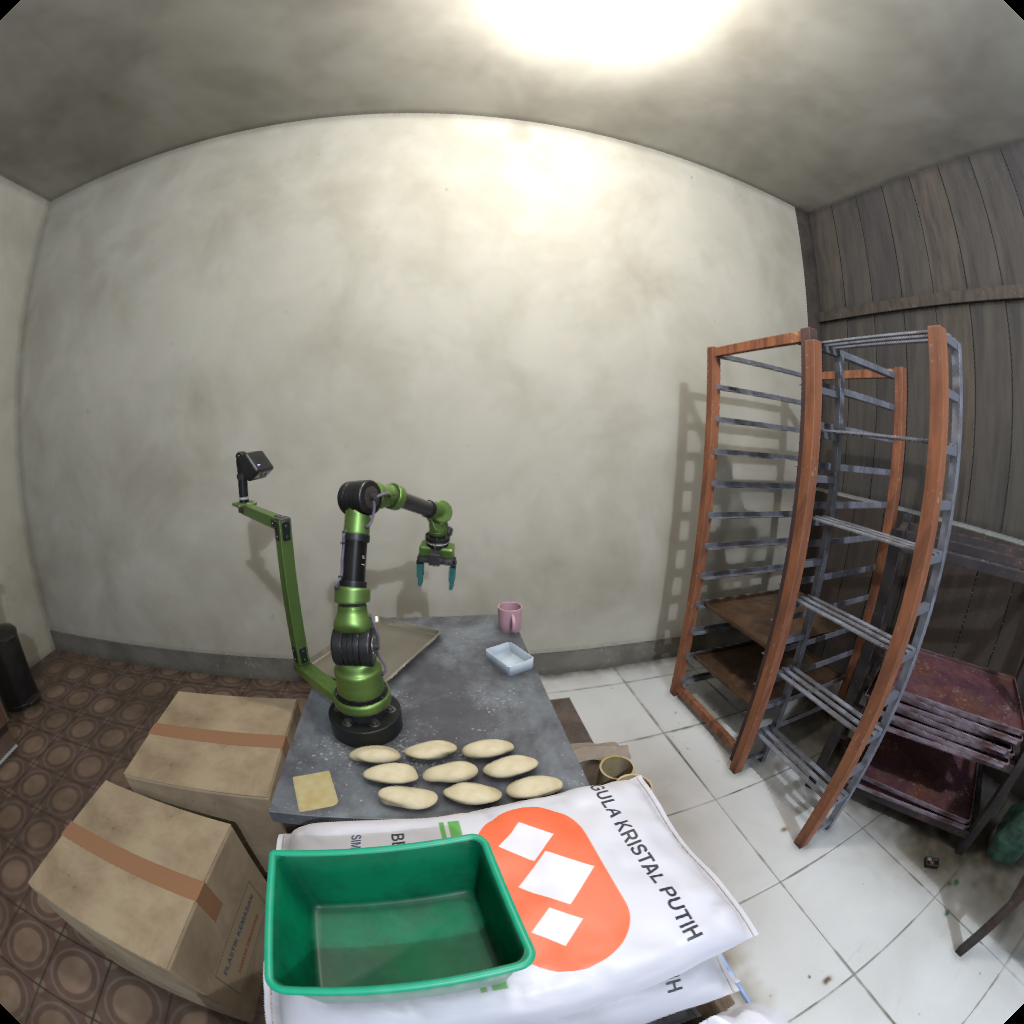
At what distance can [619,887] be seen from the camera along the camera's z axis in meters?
0.39

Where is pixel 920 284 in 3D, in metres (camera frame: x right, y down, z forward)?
(1.955, -1.089, 1.161)

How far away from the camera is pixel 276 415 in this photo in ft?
4.94

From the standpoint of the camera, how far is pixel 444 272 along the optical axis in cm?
151.7

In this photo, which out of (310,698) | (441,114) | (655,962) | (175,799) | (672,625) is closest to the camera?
(655,962)

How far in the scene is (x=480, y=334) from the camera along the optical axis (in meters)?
1.60

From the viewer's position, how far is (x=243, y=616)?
1.63m

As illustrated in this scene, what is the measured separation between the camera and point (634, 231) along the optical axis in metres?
1.61

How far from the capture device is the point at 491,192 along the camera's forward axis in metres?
1.47

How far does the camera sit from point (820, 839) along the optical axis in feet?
2.65

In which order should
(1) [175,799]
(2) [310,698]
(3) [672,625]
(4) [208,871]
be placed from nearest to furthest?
(4) [208,871] < (1) [175,799] < (2) [310,698] < (3) [672,625]

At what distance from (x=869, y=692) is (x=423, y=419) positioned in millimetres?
1864

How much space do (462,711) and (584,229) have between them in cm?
187.6

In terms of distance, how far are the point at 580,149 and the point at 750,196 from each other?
1.02 metres

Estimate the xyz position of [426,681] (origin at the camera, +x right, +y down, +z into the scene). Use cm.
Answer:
(-22.9, 45.4, 106.9)

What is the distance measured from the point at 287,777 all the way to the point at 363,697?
244 mm

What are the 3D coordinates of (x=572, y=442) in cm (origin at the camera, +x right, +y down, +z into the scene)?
(25.2, -28.9, 175.3)

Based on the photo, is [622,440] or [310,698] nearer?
[310,698]

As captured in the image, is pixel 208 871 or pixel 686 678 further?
pixel 686 678

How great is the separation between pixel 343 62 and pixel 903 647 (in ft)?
8.47

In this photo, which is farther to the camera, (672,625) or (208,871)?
(672,625)

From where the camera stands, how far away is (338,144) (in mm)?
1286

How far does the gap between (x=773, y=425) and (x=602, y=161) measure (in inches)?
57.13
